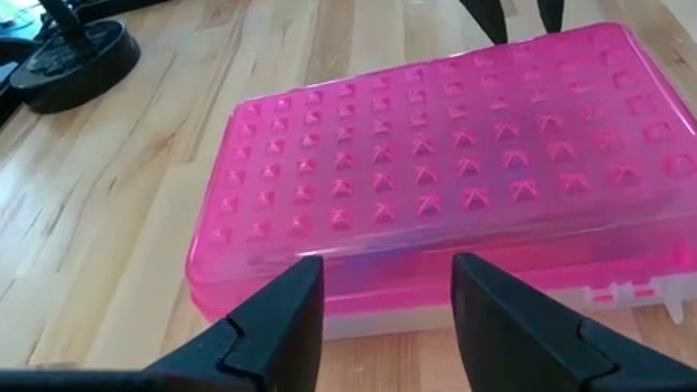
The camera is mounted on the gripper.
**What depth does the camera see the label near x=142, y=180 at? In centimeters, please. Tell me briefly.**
No label in view, so I can't say.

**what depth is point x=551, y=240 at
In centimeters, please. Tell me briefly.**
Approximately 17.3 cm.

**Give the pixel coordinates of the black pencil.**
I can't answer that: there isn't a black pencil in the photo.

